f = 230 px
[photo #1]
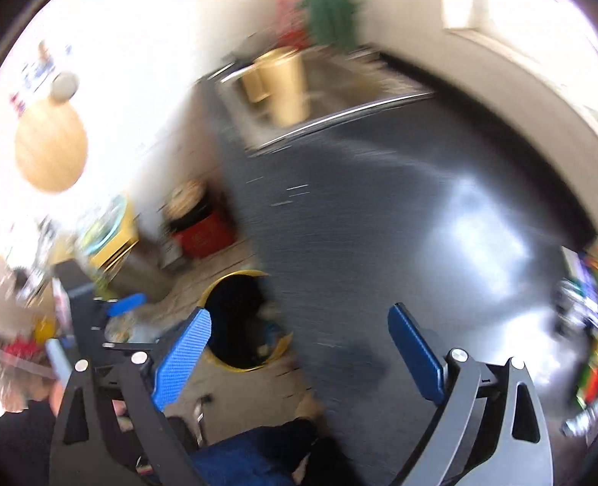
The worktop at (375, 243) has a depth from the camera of 10 inches.
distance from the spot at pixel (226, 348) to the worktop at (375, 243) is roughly 21 inches
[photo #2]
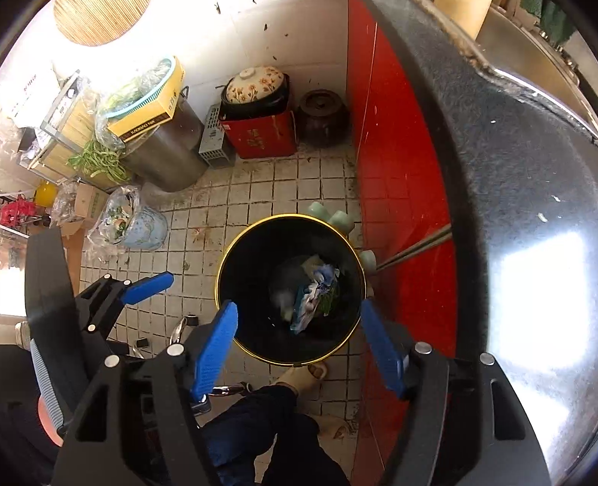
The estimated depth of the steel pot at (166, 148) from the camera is 29 inches.
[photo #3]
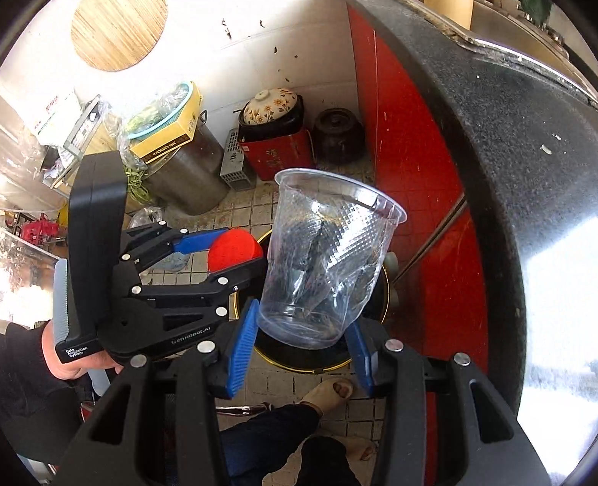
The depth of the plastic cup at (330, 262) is 4 inches.
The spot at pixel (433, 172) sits 9 inches from the camera.
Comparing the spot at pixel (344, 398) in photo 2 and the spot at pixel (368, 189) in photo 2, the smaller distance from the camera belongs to the spot at pixel (368, 189) in photo 2.
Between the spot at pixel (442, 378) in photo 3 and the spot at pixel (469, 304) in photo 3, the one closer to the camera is the spot at pixel (442, 378) in photo 3.
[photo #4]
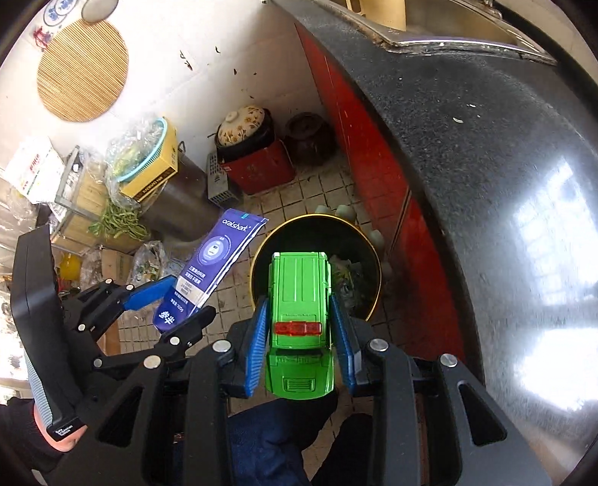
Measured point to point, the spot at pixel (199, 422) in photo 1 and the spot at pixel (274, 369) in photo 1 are 19 inches apart.
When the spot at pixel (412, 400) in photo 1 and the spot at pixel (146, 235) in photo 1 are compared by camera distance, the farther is the spot at pixel (146, 235) in photo 1.
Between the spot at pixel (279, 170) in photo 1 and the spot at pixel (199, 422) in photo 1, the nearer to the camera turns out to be the spot at pixel (279, 170) in photo 1.
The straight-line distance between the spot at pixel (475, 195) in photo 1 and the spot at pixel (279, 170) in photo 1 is 12 inches.
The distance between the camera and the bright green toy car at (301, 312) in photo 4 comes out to 4 inches.
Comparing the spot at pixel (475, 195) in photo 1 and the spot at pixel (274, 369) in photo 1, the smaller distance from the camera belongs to the spot at pixel (475, 195) in photo 1.
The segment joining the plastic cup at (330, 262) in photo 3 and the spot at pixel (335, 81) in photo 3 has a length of 38 inches.
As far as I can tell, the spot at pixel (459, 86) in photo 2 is 4 inches from the camera.
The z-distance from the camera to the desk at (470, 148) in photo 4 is 5 inches.
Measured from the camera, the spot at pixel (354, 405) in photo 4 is 28 inches away.
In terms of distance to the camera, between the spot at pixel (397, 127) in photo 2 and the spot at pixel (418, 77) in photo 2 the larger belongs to the spot at pixel (397, 127) in photo 2.
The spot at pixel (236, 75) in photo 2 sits 30 inches from the camera.
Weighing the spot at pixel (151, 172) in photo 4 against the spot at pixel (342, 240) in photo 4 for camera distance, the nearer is the spot at pixel (342, 240) in photo 4.
